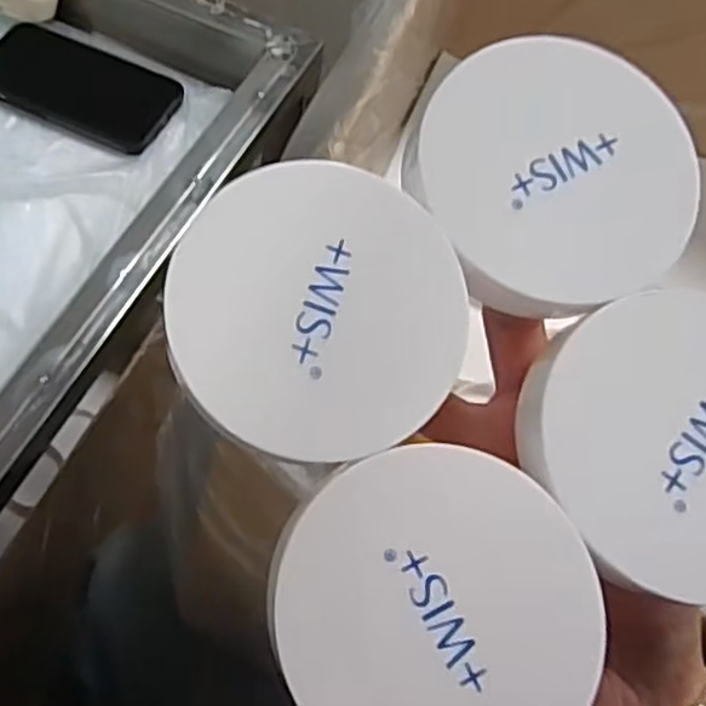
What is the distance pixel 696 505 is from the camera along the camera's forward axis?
214 millimetres

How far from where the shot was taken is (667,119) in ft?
0.764

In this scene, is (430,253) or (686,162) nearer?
(430,253)

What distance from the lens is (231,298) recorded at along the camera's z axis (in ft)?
0.648

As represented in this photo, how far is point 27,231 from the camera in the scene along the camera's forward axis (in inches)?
19.40

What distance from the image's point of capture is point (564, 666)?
20.1cm

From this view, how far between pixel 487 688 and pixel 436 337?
82mm

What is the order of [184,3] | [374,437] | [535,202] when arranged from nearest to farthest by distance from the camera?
[374,437], [535,202], [184,3]

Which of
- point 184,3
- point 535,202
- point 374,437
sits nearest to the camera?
point 374,437

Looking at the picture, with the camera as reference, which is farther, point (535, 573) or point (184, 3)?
point (184, 3)

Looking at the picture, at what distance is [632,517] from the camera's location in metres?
0.211

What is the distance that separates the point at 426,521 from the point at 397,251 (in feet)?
0.221

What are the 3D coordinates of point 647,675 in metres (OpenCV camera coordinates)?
(0.083, 0.092, 0.255)

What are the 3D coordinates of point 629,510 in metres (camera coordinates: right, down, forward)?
(0.066, 0.038, 0.211)

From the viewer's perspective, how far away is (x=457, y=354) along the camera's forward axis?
0.208 m

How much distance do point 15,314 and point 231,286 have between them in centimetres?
32.0

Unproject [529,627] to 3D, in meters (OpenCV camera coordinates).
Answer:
(0.040, 0.063, 0.201)

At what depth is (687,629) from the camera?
253 mm

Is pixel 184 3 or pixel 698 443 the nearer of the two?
pixel 698 443

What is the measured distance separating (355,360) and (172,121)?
41.2 centimetres

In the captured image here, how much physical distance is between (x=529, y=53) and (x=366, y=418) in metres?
0.115

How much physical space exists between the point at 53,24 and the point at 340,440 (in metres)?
0.536

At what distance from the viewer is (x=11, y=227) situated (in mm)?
494
